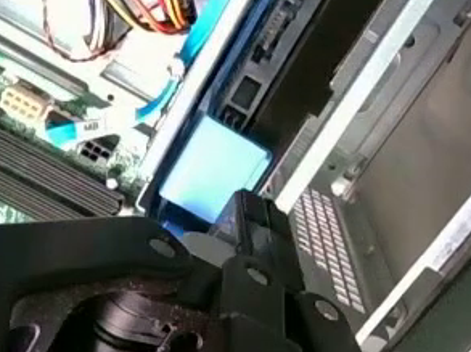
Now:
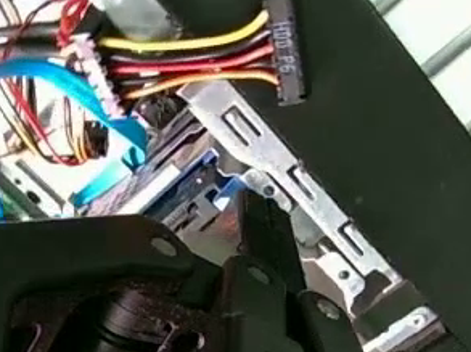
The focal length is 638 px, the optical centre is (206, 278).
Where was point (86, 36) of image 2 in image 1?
out of view
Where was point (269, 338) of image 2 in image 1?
on the gripper
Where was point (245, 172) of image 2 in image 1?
out of view
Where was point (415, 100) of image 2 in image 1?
out of view
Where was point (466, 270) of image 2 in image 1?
out of view
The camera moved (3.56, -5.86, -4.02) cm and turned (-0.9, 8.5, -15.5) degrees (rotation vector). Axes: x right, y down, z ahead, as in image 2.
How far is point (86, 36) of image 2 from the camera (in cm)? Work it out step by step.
Same point in image 1: out of view, so can't triangulate
Depth by eye ≈ 14.8 cm
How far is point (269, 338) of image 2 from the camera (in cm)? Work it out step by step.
Same point in image 1: it moves with the camera, so can't triangulate
Depth by eye ≈ 9.9 cm
